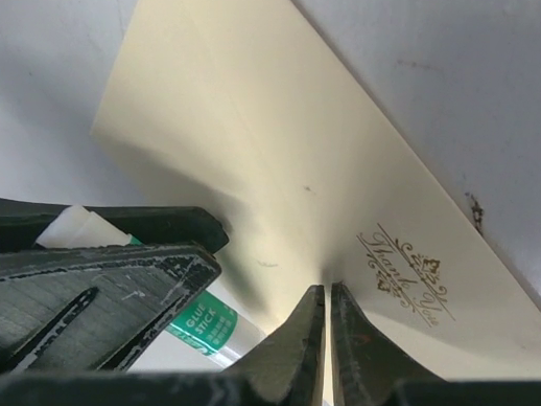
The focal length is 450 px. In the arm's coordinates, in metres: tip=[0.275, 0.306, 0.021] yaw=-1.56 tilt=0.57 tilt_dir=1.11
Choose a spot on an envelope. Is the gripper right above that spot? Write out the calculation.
Envelope: at (243, 128)
Going straight down, the gripper lands at: (336, 282)
Error right in the image: about -0.032 m
Error up in the image: about 0.048 m
Image right, in the arm's axes = (cos(yaw), sin(yaw)) = (cos(-1.56), sin(-1.56)) = (0.011, -1.000)
Image up, in the arm's axes = (-sin(yaw), cos(yaw)) = (1.000, 0.011)
Move = error right * image right + error up * image up = -0.032 * (0.011, -1.000) + 0.048 * (1.000, 0.011) = (0.048, 0.033) m
Goal = tip + move = (0.275, 0.306) + (0.048, 0.033) = (0.323, 0.339) m
Length of the move = sqrt(0.048^2 + 0.033^2) = 0.058 m
Lined up (within 0.02 m)? 0.058 >= 0.02, so no
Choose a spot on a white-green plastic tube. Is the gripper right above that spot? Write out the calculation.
White-green plastic tube: at (209, 324)
Going straight down, the gripper lands at: (336, 282)
Error right in the image: about -0.039 m
Error up in the image: about -0.021 m
Image right, in the arm's axes = (cos(yaw), sin(yaw)) = (cos(-1.56), sin(-1.56)) = (0.011, -1.000)
Image up, in the arm's axes = (-sin(yaw), cos(yaw)) = (1.000, 0.011)
Move = error right * image right + error up * image up = -0.039 * (0.011, -1.000) + (-0.021) * (1.000, 0.011) = (-0.021, 0.039) m
Goal = tip + move = (0.275, 0.306) + (-0.021, 0.039) = (0.254, 0.345) m
Length of the move = sqrt((-0.021)^2 + 0.039^2) = 0.044 m
Lined up (within 0.02 m)? 0.044 >= 0.02, so no
